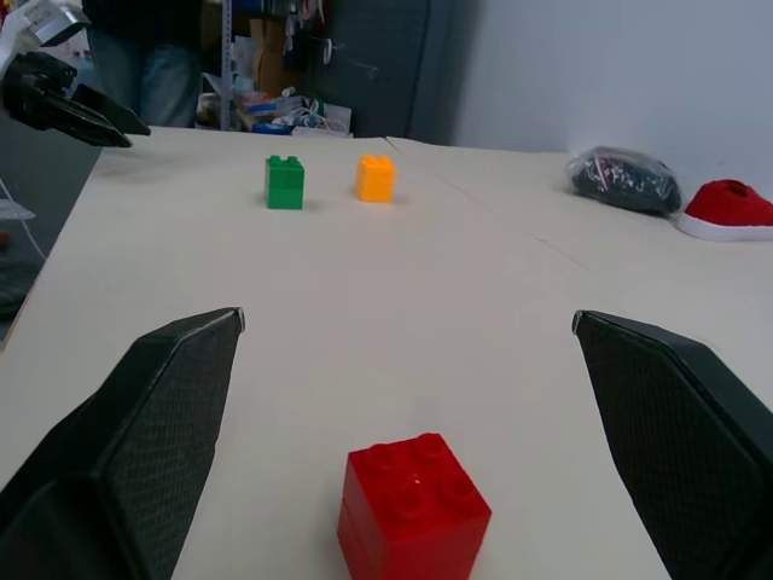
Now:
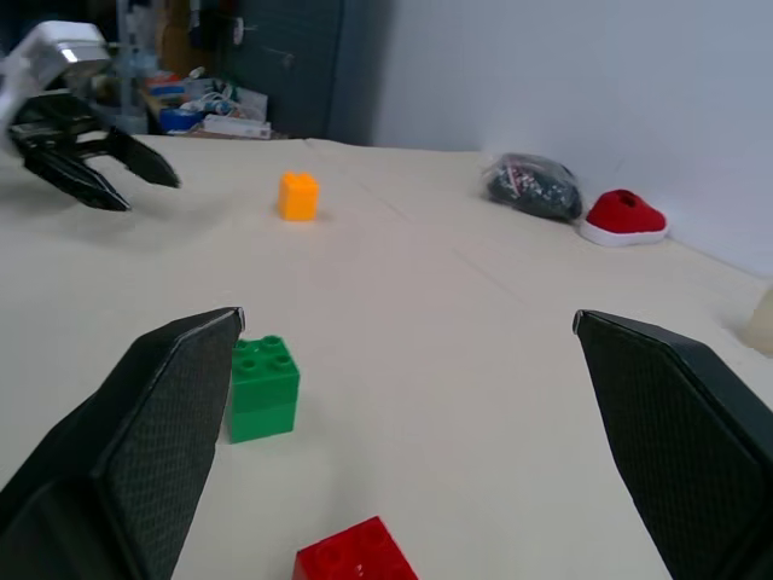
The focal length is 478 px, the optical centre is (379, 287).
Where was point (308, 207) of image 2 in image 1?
[385, 187]
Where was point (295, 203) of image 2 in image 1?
[372, 183]
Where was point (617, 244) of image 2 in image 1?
[723, 238]
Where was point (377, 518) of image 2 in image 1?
[434, 434]
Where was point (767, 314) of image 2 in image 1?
out of view
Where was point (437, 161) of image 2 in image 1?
[520, 159]
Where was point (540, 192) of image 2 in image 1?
[631, 184]
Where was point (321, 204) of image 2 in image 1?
[398, 190]
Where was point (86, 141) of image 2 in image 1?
moved
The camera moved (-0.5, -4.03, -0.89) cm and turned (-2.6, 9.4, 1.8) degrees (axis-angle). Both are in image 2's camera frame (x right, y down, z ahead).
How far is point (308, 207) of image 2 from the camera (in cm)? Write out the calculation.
In image 1: (385, 187)
Lens distortion: small
Without the rotation = (385, 187) rotated by (2.6, -9.4, -1.8) degrees = (302, 164)
Parallax in y = 164 − 207 = -43 px
Pixels from centre = 164 − 287 = -123 px
Depth = (focal length × move down − pixels from centre × move ahead) / parallax = (478 × (-4.03) − (-123) × (-0.89)) / (-43) = (-1926.34 − 109.47) / (-43) = -2035.81 / (-43) = 47.3 cm
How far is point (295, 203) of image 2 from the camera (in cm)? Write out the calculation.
In image 1: (372, 183)
Lens distortion: small
Without the rotation = (372, 183) rotated by (2.6, -9.4, -1.8) degrees = (288, 160)
Parallax in y = 160 − 203 = -43 px
Pixels from centre = 160 − 287 = -127 px
Depth = (focal length × move down − pixels from centre × move ahead) / parallax = (478 × (-4.03) − (-127) × (-0.89)) / (-43) = (-1926.34 − 113.03) / (-43) = -2039.37 / (-43) = 47.4 cm
